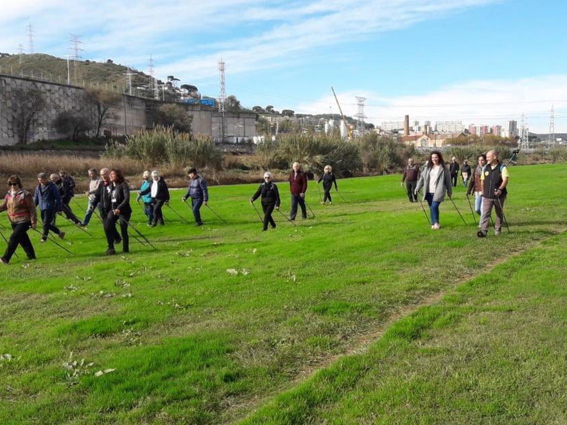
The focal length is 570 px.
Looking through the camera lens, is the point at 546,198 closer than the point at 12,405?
No

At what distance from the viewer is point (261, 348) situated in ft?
21.3

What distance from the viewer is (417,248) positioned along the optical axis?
12.8 m

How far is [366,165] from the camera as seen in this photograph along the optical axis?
72.4 meters

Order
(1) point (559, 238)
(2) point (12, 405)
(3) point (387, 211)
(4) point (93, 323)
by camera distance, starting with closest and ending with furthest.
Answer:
(2) point (12, 405) → (4) point (93, 323) → (1) point (559, 238) → (3) point (387, 211)

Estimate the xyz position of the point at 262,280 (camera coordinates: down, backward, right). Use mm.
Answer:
(1193, -10107, -368)

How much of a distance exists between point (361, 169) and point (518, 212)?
5020 centimetres

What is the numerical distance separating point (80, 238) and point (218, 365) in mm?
13045

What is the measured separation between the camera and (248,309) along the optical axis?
8.17 meters

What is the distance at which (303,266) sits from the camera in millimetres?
11272

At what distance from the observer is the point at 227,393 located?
5300 mm

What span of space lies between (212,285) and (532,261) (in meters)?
6.08

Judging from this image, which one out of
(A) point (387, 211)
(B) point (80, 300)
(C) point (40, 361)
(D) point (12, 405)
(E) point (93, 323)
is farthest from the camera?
(A) point (387, 211)

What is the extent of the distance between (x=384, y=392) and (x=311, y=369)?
1.03 metres

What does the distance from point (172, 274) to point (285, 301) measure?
11.4ft

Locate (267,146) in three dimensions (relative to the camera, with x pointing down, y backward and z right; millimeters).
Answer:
(-7232, -63315, -1775)

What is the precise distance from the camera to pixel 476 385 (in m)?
5.12

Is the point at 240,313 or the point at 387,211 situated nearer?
the point at 240,313

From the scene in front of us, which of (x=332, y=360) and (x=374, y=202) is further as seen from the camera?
(x=374, y=202)

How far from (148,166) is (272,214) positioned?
108 feet

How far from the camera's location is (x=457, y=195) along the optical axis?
28.8 m

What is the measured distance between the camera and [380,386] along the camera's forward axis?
17.1 feet

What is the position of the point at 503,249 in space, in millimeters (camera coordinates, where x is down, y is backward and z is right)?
(816, -12417, 4839)
